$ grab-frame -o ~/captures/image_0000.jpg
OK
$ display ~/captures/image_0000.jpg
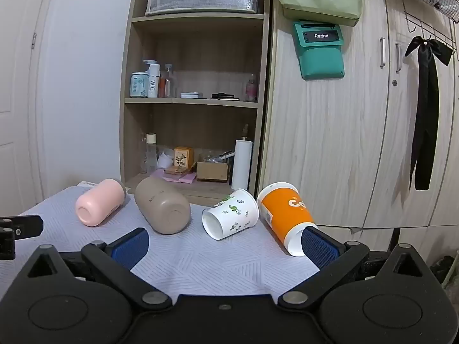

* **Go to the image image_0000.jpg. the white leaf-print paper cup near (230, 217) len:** 10.2 cm
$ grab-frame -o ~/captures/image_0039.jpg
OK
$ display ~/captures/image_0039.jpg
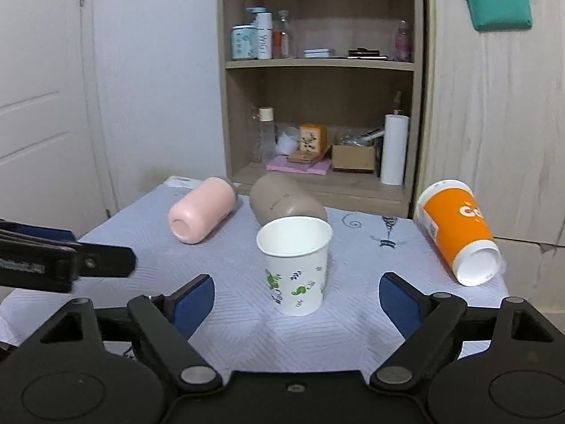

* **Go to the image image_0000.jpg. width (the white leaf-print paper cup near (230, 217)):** 6.1 cm
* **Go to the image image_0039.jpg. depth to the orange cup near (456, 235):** 35.7 cm
